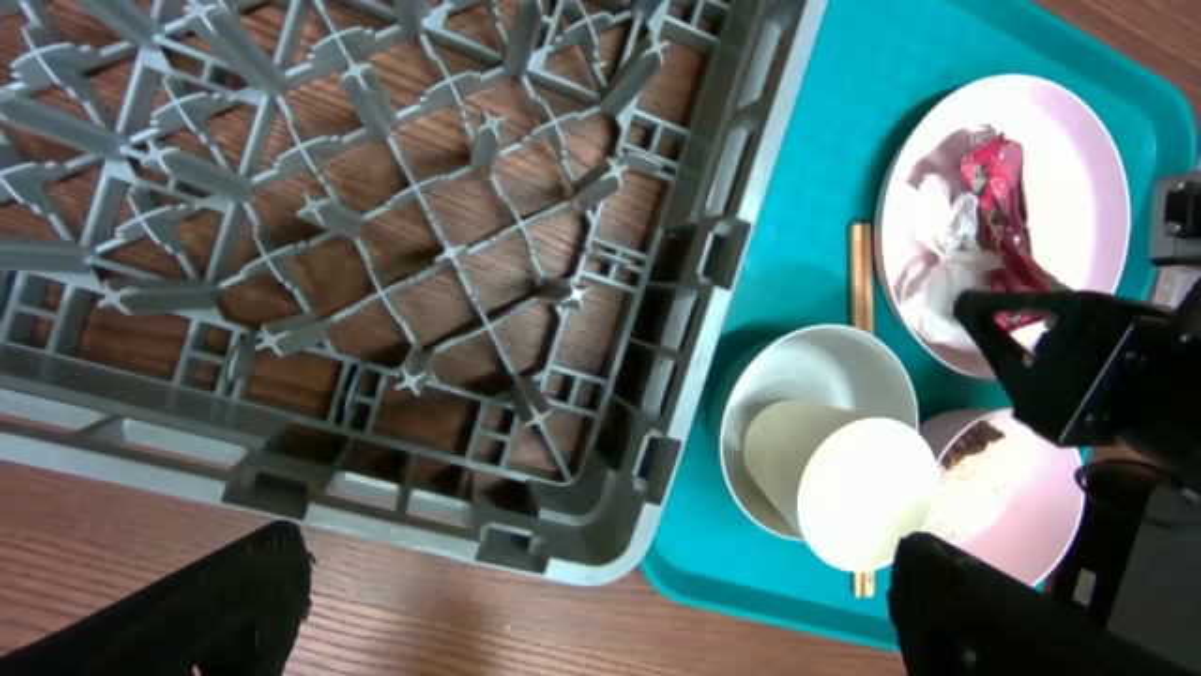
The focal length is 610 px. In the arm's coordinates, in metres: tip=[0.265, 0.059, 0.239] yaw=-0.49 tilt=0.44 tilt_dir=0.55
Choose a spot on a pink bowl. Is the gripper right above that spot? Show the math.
Pink bowl: at (1023, 543)
Going straight down, the gripper lands at: (498, 366)
Offset right in the image ~ 0.336 m
Offset up in the image ~ -0.121 m
Image right, in the arm's axes = (cos(yaw), sin(yaw)) = (cos(-0.49), sin(-0.49)) = (0.882, -0.471)
Image up, in the arm's axes = (-sin(yaw), cos(yaw)) = (0.471, 0.882)
Move = offset right * image right + offset up * image up = 0.336 * (0.882, -0.471) + (-0.121) * (0.471, 0.882) = (0.239, -0.265) m
Target = tip + move = (0.265, 0.059) + (0.239, -0.265) = (0.504, -0.206) m
Length of the move = sqrt(0.239**2 + (-0.265)**2) = 0.357 m
Lined up (within 0.02 m)? 0.357 >= 0.02, so no
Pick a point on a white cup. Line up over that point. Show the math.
White cup: at (839, 462)
Going straight down, the gripper lands at: (498, 366)
Offset right in the image ~ 0.154 m
Offset up in the image ~ -0.039 m
Image right, in the arm's axes = (cos(yaw), sin(yaw)) = (cos(-0.49), sin(-0.49)) = (0.882, -0.471)
Image up, in the arm's axes = (-sin(yaw), cos(yaw)) = (0.471, 0.882)
Move = offset right * image right + offset up * image up = 0.154 * (0.882, -0.471) + (-0.039) * (0.471, 0.882) = (0.117, -0.107) m
Target = tip + move = (0.265, 0.059) + (0.117, -0.107) = (0.382, -0.048) m
Length of the move = sqrt(0.117**2 + (-0.107)**2) = 0.159 m
Lined up already (within 0.02 m)? 0.159 >= 0.02, so no
